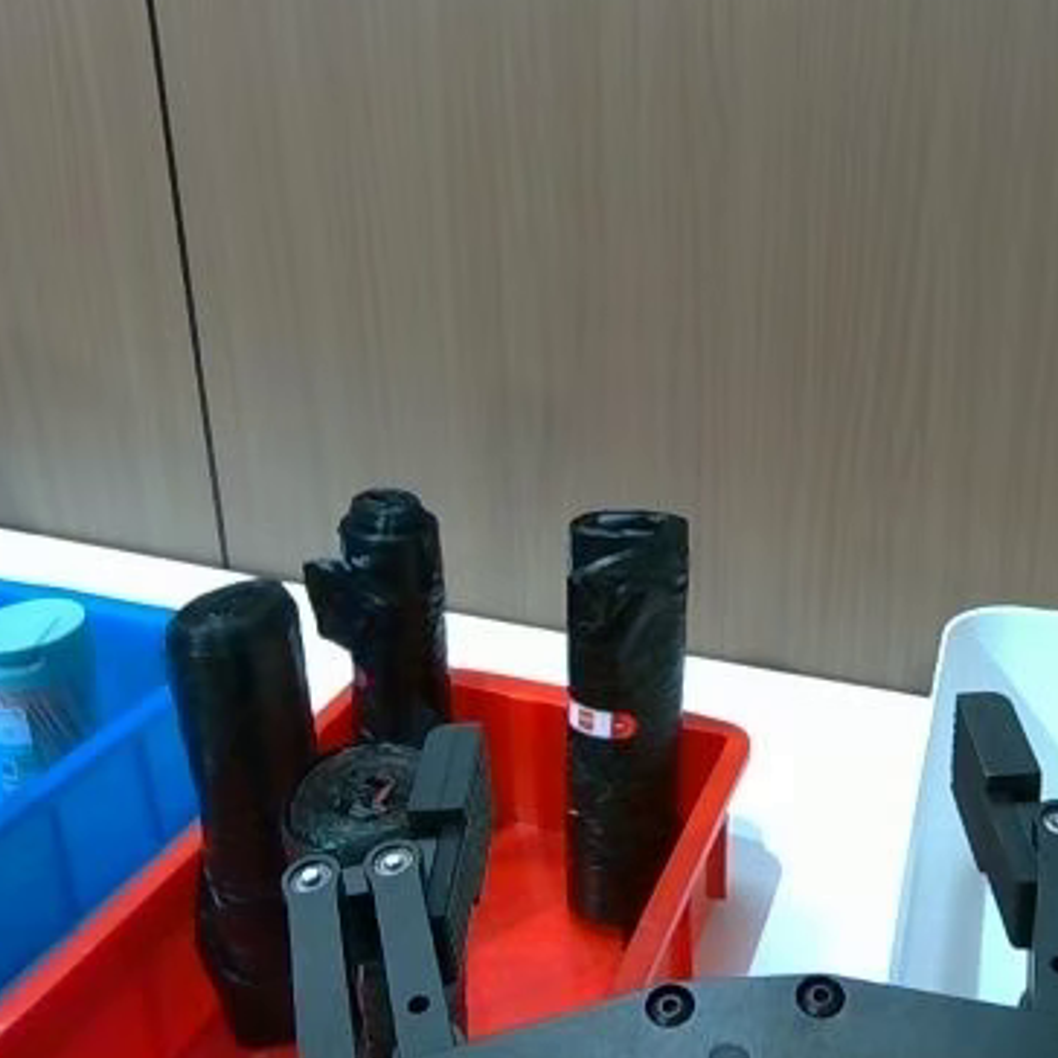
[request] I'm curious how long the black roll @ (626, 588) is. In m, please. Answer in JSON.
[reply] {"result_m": 0.162}
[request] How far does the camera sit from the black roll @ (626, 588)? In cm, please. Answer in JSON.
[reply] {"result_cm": 41.4}
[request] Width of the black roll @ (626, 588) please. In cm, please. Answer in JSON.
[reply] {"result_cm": 4.1}
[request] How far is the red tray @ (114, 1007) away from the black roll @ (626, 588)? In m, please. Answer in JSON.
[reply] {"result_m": 0.210}
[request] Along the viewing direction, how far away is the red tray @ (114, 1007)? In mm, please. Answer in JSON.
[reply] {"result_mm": 361}
